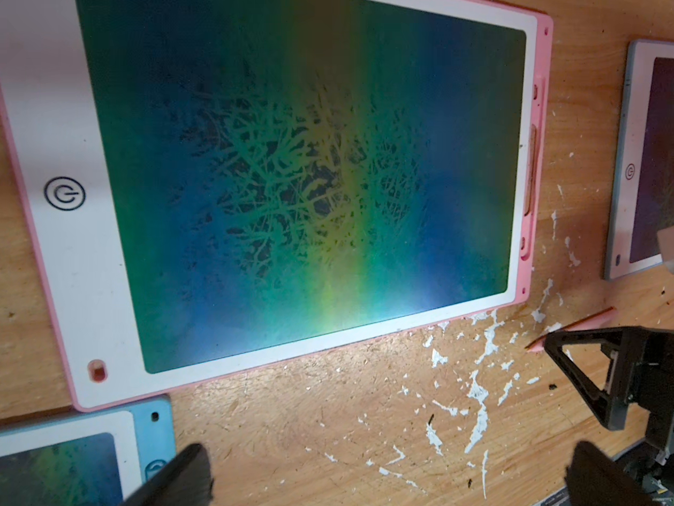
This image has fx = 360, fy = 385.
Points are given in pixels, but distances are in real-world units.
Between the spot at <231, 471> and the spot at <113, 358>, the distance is 0.091 metres.
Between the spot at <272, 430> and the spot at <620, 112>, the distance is 0.343 metres.
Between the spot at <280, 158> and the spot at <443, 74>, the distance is 0.107 metres.
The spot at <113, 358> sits 0.182 metres from the camera.
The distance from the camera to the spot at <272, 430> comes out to 0.220 metres.
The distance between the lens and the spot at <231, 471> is 0.216 metres.
